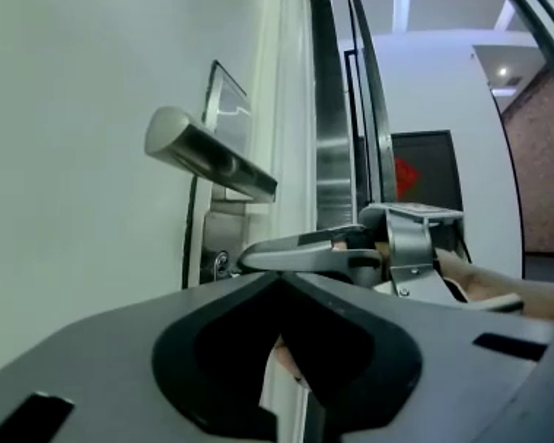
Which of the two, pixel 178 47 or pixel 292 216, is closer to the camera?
pixel 178 47

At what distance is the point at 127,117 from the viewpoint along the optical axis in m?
0.113

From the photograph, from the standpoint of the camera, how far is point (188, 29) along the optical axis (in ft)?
0.461

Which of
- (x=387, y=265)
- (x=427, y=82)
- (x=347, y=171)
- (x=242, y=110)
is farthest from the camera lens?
(x=427, y=82)

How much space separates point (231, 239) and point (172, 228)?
2.53 inches

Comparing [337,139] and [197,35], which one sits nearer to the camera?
[197,35]

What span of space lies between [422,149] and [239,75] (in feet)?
16.549

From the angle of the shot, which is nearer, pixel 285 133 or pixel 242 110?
pixel 242 110

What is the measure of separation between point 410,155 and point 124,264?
5.078m

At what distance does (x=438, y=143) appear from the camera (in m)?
3.861

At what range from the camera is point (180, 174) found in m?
0.163

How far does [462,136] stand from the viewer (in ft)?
10.990

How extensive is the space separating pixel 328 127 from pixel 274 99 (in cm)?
44.8

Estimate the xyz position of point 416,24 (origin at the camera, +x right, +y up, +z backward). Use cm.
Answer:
(276.6, 359.5, -270.2)

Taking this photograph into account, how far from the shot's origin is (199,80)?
166 mm

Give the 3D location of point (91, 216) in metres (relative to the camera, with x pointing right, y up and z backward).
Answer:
(-0.103, -0.002, -0.102)

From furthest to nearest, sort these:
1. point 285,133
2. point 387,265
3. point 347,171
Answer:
point 347,171 → point 285,133 → point 387,265

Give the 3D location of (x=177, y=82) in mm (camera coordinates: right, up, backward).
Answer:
(-82, 109, -144)

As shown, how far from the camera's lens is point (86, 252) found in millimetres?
102

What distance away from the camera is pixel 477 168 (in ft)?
11.293

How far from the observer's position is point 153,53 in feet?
0.383

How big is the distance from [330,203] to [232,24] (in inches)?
20.52

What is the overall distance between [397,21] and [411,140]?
8.056 feet
